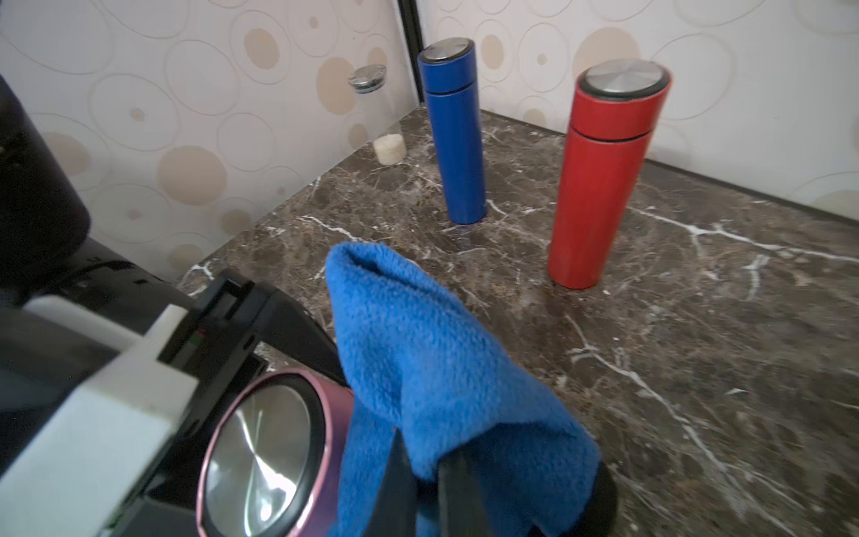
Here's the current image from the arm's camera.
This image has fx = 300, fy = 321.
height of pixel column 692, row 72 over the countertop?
4.1 inches.
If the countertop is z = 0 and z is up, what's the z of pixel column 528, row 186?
0.0 inches.
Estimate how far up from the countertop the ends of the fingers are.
9.4 inches.
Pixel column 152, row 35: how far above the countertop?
10.9 inches.
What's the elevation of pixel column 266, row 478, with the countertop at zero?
8.9 inches.
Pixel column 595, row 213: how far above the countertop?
4.8 inches.
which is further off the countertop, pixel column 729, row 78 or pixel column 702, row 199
Pixel column 729, row 78.
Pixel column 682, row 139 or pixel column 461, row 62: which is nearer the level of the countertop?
Pixel column 682, row 139.
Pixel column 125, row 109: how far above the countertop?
8.6 inches.
